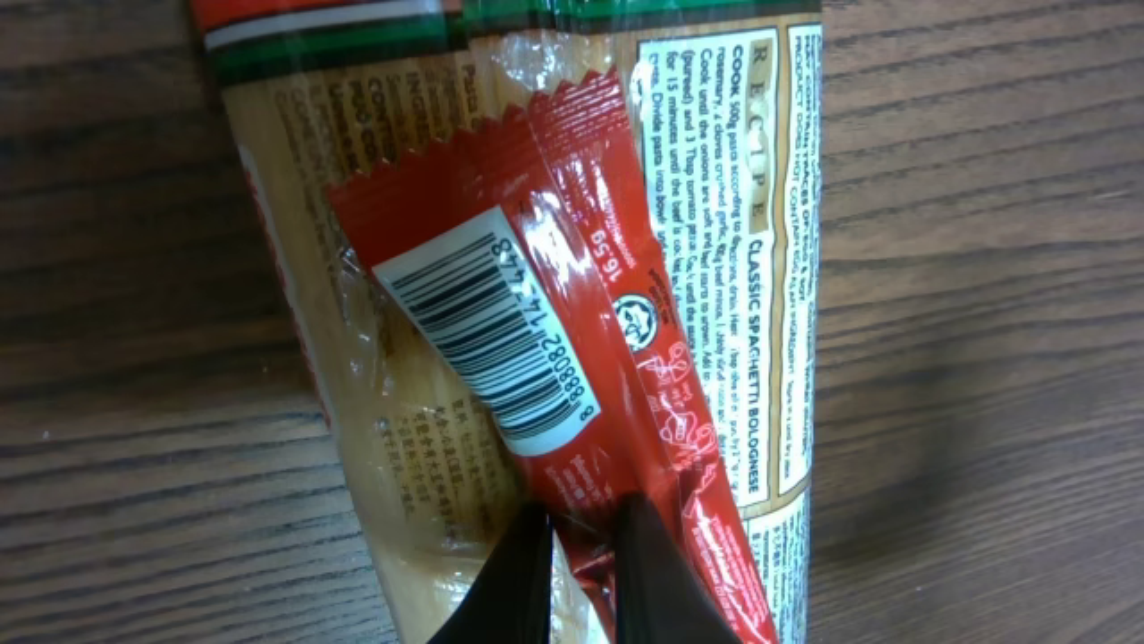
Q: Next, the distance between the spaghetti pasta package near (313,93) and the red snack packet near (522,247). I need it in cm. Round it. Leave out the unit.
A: 3
